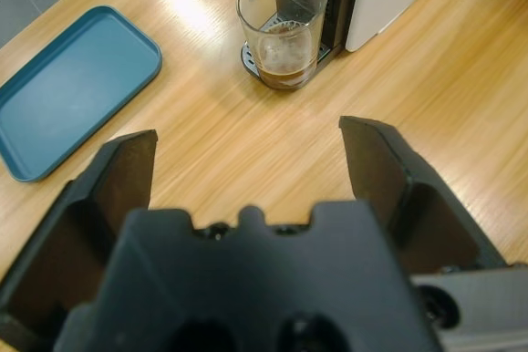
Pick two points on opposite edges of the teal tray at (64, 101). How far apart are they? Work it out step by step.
Physical size ≈ 24.2 cm
Opposite edges: (0, 153), (136, 28)
Apparent size = sqrt((136 - 0)^2 + (153 - 28)^2) = 185 px
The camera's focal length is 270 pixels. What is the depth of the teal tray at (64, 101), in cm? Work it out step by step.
Distance = focal length * physical size / apparent size = 270 * 24.2 / 185 = 35.3 cm
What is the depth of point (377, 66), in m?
0.297
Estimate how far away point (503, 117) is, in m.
0.257
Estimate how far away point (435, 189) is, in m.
0.073
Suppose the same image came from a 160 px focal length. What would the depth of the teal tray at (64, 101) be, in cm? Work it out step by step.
Distance = focal length * physical size / apparent size = 160 * 24.2 / 185 = 20.9 cm
